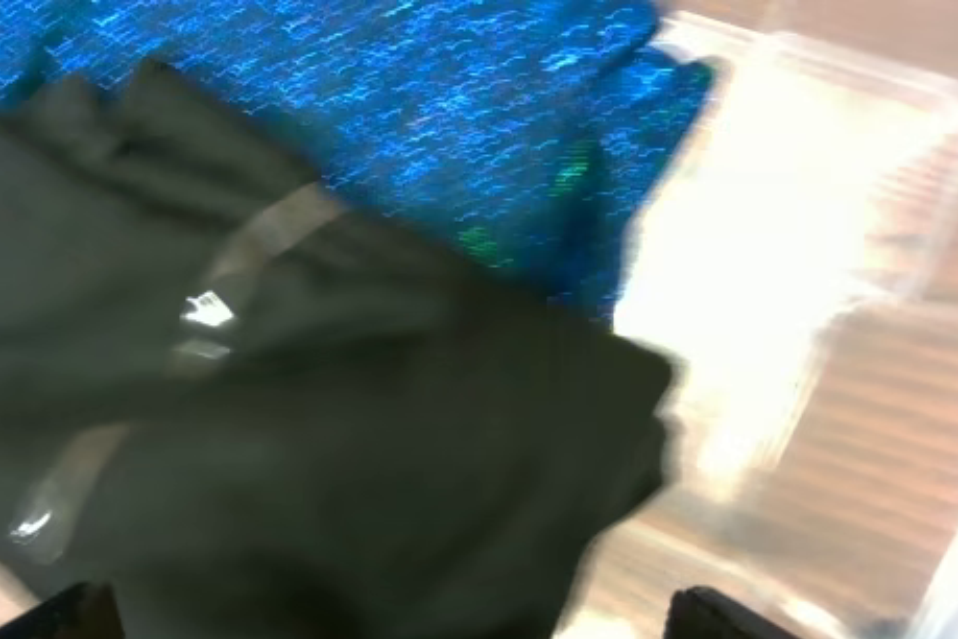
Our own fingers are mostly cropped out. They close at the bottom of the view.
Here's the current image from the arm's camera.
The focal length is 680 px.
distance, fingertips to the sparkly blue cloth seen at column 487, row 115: 5.9 inches
